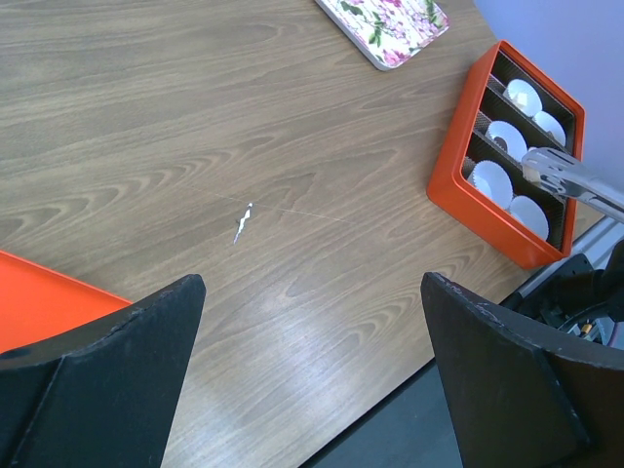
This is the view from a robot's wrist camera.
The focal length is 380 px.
1. If I nudge the small white scrap near column 248, row 214 horizontally to increase its separation from the gripper, does it move right or left?
Left.
2. Nudging the orange box near column 449, row 190 so it sits further from the image's vertical centre line means moving it which way, left or right?
Right.
3. Reading the photo left to right like a line of English text, do you come to the orange box near column 449, row 190 before or after the photo's centre?
After.
4. Suppose the picture were reflected as in a mirror. Where would the small white scrap near column 248, row 214 sit relative to the gripper, right or left?
Right.
